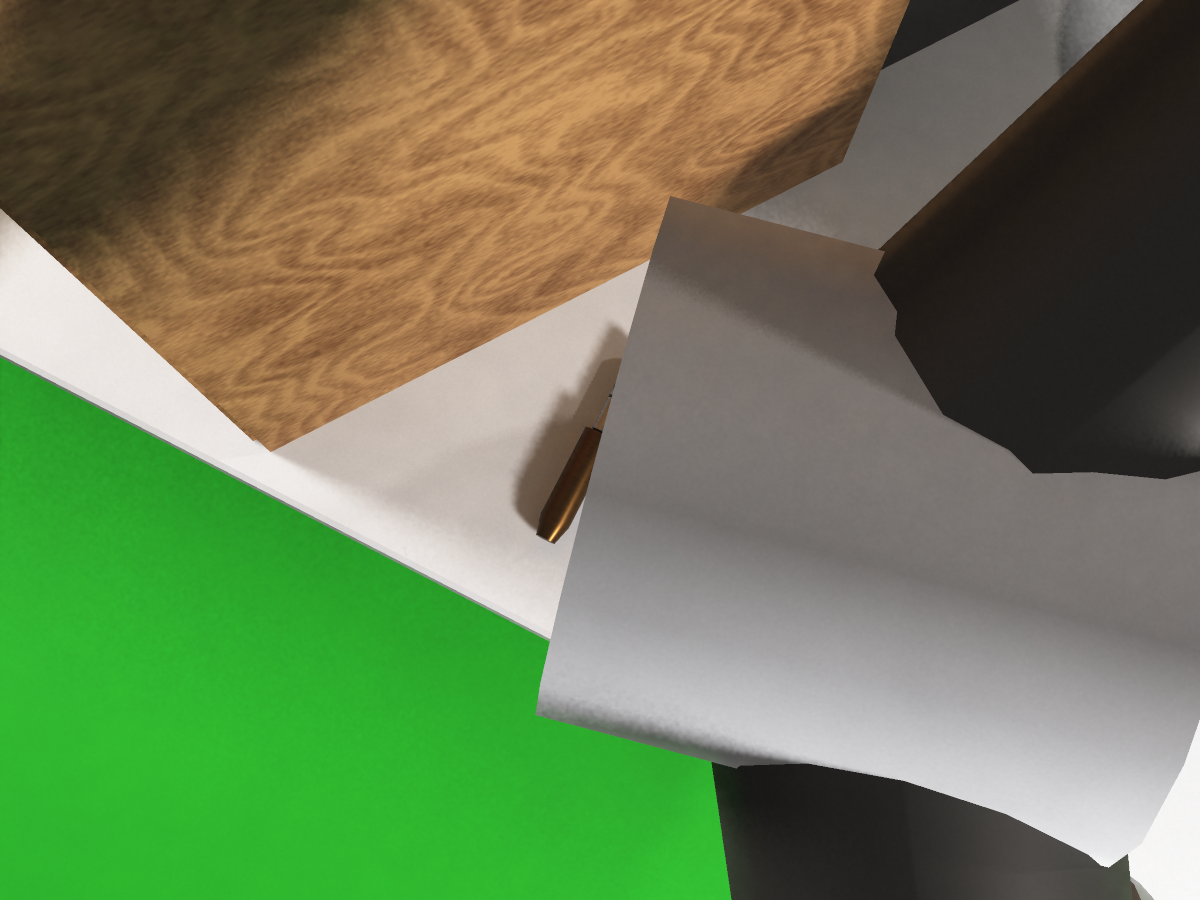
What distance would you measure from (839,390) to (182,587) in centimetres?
113.2

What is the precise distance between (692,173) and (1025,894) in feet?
1.262

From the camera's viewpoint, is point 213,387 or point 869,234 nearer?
point 213,387

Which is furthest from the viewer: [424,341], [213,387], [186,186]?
[424,341]

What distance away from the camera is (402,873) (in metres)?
1.427

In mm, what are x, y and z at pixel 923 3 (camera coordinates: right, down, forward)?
(101, -140, 761)

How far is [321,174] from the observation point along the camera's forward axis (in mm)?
535

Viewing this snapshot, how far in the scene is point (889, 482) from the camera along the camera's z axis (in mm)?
351

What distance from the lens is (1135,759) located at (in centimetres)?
35.6

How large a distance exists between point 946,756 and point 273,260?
272 mm

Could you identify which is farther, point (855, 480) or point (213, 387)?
point (213, 387)

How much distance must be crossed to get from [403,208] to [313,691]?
874mm

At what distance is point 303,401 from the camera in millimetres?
766

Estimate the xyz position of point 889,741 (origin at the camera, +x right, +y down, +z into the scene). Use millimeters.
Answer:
(43, 44, 364)

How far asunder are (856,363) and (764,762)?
0.219 ft

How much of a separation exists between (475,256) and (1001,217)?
0.347m

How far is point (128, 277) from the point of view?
537 millimetres

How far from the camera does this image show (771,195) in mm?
827

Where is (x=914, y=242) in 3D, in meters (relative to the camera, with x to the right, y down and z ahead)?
(0.048, -0.031, 0.369)

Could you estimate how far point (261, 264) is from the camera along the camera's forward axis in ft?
1.910

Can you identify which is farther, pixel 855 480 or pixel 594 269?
pixel 594 269

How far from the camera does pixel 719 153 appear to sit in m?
0.720

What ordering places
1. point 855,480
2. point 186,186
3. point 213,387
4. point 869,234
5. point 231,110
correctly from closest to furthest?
1. point 855,480
2. point 231,110
3. point 186,186
4. point 213,387
5. point 869,234
